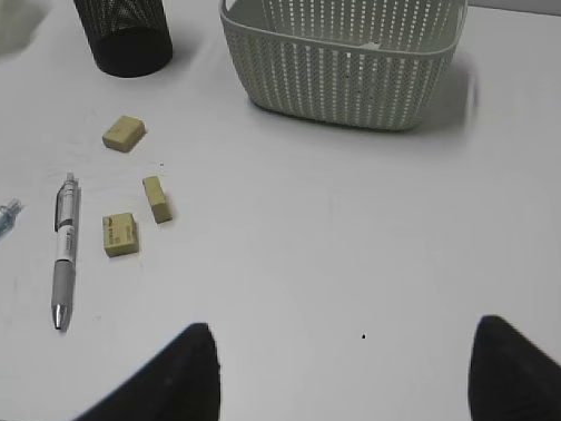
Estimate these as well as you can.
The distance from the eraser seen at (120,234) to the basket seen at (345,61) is 22.0cm.
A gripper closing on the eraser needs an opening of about 2.3cm.
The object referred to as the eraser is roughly 3.2cm long.
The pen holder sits 51.2cm from the camera.
